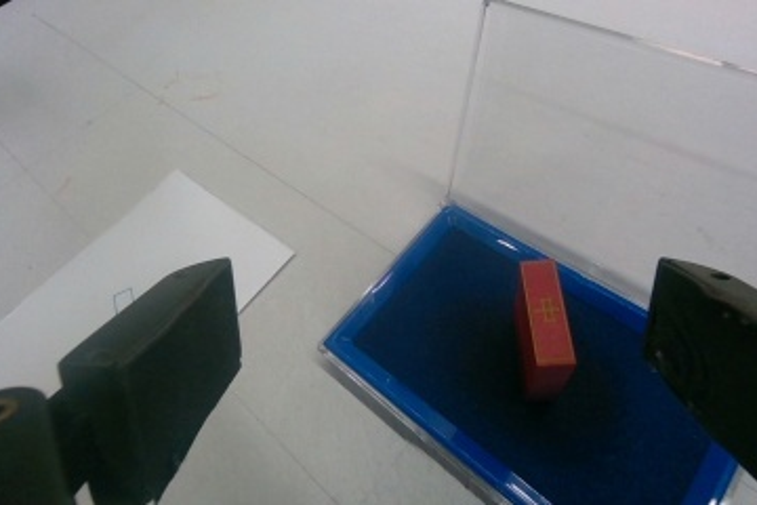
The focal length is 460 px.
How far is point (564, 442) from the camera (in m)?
0.148
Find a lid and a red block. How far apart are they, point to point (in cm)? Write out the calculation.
Lid: at (627, 179), depth ~ 21.4 cm
Red block: at (545, 327), depth ~ 12.4 cm
Offset in the image plane ~ 8.7 cm
Depth offset = 21.4 - 12.4 = 9.0 cm
Distance = sqrt(offset in the image plane**2 + depth offset**2) = sqrt(8.7**2 + 9.0**2) = 12.5 cm
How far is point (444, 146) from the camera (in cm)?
24.5
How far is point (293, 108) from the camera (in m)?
0.283
